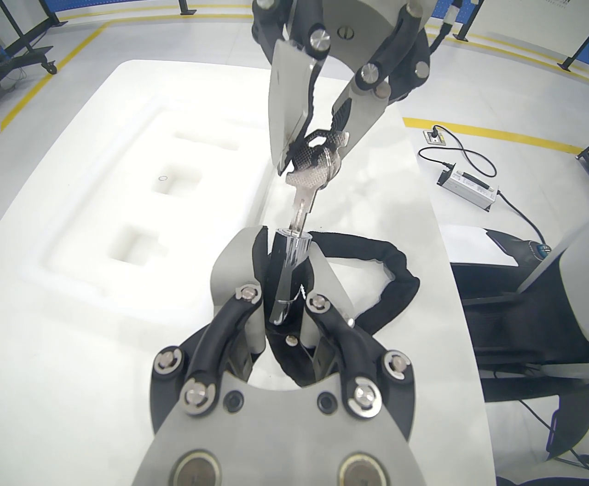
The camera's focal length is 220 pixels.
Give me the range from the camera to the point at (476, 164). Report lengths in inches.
~49.2 in

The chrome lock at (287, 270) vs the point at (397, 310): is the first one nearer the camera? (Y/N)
Y

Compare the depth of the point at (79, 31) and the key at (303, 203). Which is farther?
The point at (79, 31)

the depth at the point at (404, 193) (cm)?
~33.5 cm

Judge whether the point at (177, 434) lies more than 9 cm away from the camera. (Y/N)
N

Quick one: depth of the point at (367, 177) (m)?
~0.345 m

